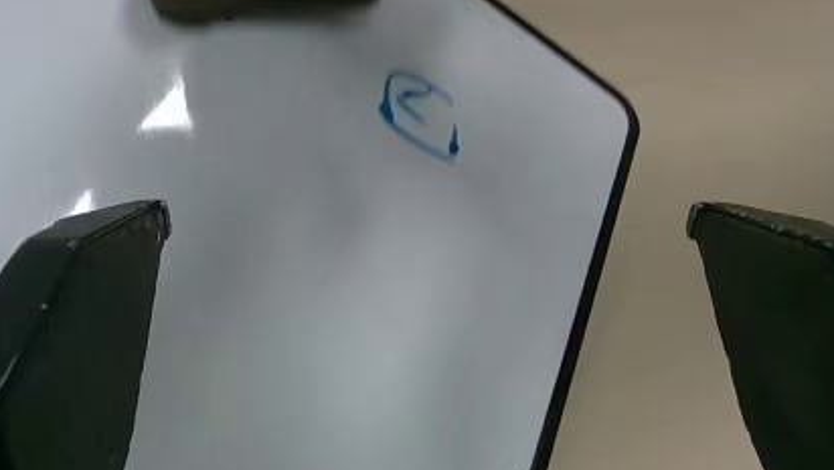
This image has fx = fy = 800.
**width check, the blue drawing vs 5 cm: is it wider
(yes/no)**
No

